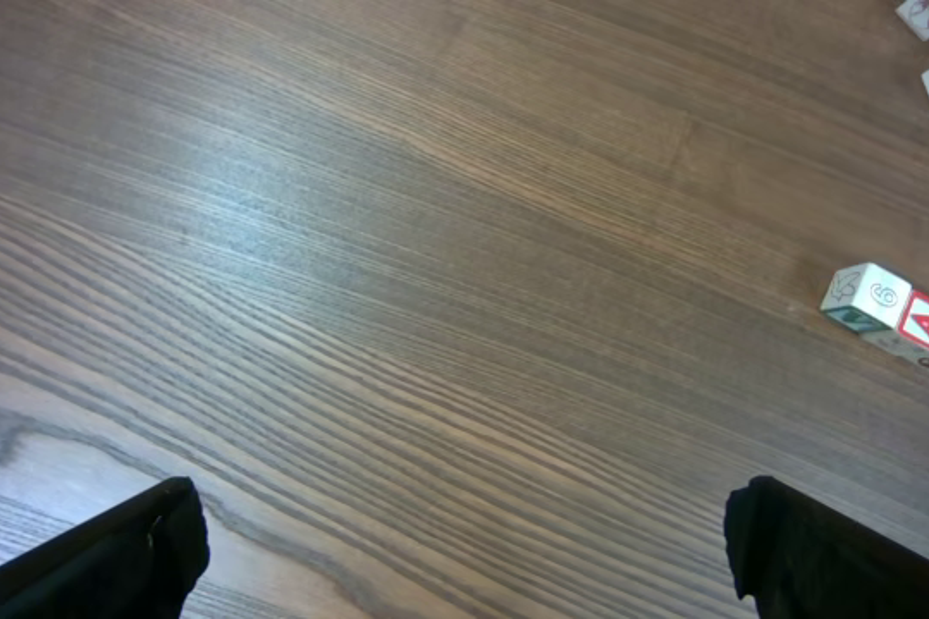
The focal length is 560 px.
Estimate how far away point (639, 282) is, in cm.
34.7
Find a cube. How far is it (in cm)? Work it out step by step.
Position in the image: (864, 301)
Edge pixels: (851, 329), (881, 267)
Apparent span = √((881 - 851)² + (329 - 267)²) = 69 px
True span ≈ 4.1 cm
Depth = focal length × true span / apparent span = 560 × 4.1 / 69 = 33.3 cm
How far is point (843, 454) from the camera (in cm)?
34.3
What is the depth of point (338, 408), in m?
0.32
